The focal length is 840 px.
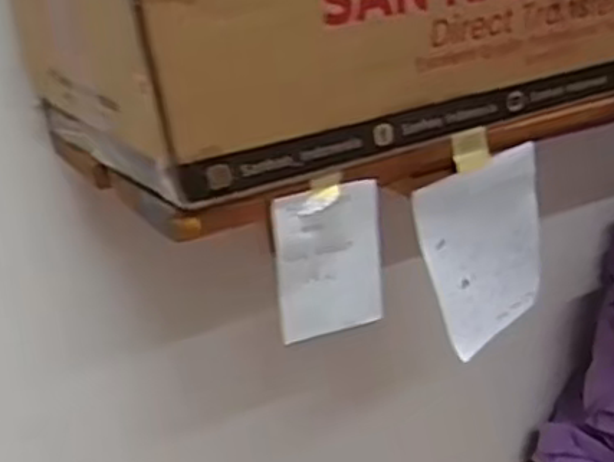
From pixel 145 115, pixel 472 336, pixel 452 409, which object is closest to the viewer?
pixel 145 115

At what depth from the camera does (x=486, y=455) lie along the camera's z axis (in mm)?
1227

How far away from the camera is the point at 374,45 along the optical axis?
56.7 cm

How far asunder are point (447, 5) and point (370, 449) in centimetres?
76.3

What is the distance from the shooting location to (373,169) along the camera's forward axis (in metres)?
0.59

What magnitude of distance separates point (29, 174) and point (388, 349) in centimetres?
50.4

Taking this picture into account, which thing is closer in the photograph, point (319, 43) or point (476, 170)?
point (319, 43)

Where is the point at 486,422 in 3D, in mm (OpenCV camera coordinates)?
(268, 286, 1222)

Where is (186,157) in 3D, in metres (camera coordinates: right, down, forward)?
(-0.068, -0.041, 0.526)

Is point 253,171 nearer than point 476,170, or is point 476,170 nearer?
point 253,171

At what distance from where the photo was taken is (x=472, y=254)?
0.66m

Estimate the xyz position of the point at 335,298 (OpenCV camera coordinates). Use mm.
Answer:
(21, 49, 608)

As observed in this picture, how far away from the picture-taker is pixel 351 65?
563 mm

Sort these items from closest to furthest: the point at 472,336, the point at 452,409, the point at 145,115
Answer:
the point at 145,115 → the point at 472,336 → the point at 452,409

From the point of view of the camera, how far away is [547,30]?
0.63m

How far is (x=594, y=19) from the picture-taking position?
0.65 m

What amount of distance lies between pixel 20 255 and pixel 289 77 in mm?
507

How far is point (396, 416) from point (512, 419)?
18.5 centimetres

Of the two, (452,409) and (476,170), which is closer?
(476,170)

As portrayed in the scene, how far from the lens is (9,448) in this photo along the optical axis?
3.176ft

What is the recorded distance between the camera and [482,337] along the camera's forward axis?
67.6cm

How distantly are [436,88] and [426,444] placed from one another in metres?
0.74

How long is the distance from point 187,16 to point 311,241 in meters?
0.16
